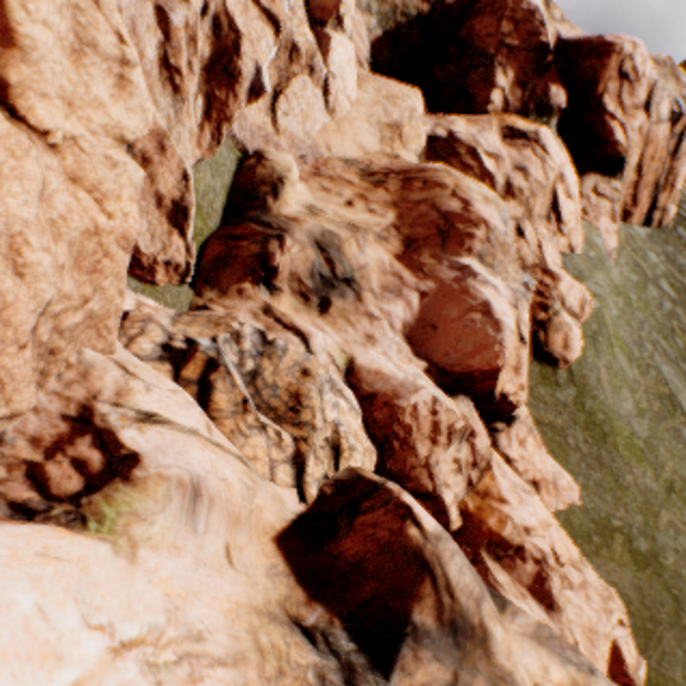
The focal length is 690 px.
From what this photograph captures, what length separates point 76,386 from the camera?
839 cm

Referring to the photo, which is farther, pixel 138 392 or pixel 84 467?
pixel 138 392

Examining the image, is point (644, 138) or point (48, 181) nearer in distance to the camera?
point (48, 181)

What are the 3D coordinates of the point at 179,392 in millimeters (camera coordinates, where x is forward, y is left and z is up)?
(9626, 2333, -738)

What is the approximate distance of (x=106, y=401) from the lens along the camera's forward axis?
8.25 metres

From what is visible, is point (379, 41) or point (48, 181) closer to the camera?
point (48, 181)

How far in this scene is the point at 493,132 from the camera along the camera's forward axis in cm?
2347

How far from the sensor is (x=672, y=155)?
95.5 ft

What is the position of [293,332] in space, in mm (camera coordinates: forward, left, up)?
(12202, 900, 132)

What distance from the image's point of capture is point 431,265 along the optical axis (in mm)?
14961

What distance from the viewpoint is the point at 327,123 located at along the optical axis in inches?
718

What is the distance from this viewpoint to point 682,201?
112ft

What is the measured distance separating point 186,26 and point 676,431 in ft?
58.1

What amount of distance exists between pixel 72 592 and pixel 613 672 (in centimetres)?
1255

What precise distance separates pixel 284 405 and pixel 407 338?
3983mm

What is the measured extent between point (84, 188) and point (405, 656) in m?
6.91

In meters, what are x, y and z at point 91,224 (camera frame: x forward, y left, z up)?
(8.50, 3.11, 1.41)

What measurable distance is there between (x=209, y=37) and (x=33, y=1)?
212 inches

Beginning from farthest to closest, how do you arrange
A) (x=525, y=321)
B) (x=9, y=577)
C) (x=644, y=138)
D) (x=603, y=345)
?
1. (x=644, y=138)
2. (x=603, y=345)
3. (x=525, y=321)
4. (x=9, y=577)

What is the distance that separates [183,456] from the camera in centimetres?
806

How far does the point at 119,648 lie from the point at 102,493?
1822 mm

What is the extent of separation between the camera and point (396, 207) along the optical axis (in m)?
16.1

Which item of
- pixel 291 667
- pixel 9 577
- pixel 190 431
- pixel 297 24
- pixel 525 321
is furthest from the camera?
pixel 297 24
